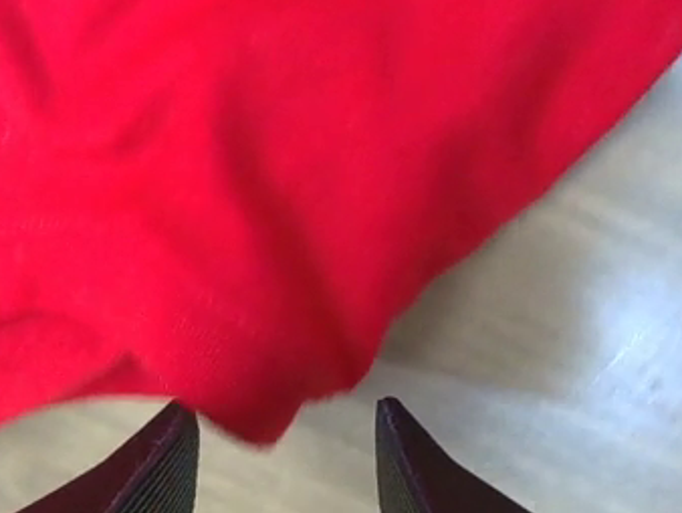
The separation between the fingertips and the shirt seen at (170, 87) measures 0.064 meters.
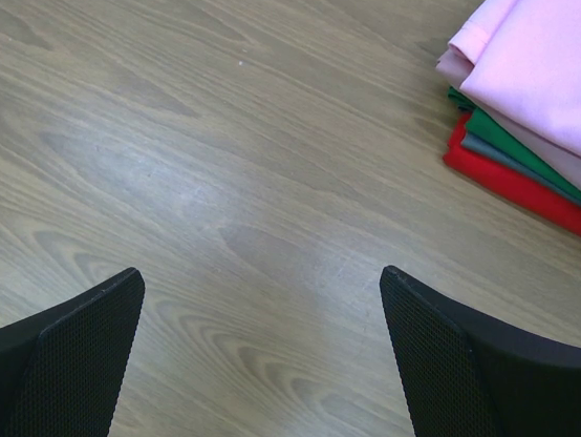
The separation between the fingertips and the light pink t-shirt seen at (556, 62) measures 0.205 meters.
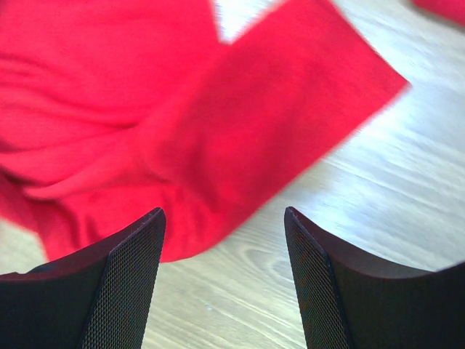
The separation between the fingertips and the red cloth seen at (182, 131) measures 0.067 meters.
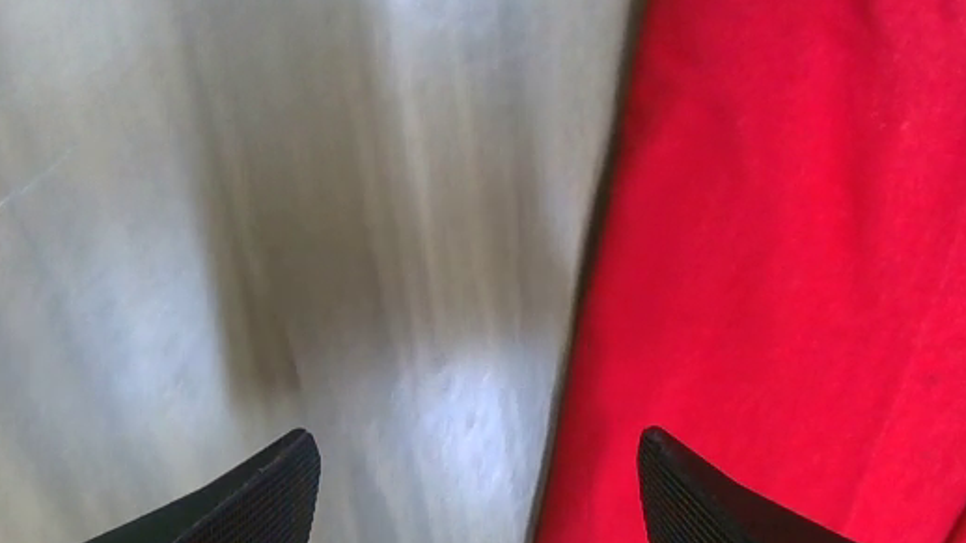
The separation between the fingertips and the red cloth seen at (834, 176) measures 0.104 meters.
